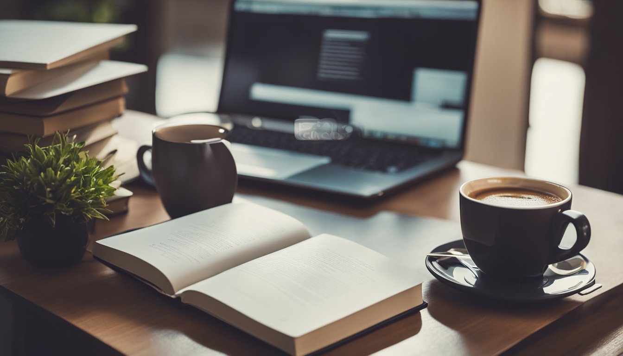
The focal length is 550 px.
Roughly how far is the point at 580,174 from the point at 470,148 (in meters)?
0.40

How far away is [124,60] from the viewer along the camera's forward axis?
3.50m

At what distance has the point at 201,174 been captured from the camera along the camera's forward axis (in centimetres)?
66

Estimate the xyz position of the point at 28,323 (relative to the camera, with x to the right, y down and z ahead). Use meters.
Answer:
(-0.39, 0.20, 0.77)

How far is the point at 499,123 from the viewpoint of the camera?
2150mm

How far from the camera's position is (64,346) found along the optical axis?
0.60 meters

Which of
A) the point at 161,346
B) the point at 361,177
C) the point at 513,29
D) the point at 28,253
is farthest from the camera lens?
the point at 513,29

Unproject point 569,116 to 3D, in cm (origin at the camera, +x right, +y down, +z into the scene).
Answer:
(108, -26, 232)

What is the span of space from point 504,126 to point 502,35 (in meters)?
0.34

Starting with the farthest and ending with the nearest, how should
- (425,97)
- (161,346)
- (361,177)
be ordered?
(425,97) > (361,177) > (161,346)

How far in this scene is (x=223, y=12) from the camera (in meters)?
3.82

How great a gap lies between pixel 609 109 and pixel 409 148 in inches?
49.9

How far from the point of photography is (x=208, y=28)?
3.89 metres

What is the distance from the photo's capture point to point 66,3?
299 cm

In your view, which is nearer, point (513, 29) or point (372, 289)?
point (372, 289)

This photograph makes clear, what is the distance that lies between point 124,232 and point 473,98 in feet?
6.02

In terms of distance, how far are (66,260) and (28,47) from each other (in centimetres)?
32

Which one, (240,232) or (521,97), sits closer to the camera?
(240,232)

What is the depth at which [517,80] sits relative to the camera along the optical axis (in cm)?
214

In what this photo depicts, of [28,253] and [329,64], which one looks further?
[329,64]

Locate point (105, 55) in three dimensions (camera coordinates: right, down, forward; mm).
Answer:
(-309, -184, 833)

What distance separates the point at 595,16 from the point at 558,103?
0.57m

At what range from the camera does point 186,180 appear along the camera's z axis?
66 centimetres
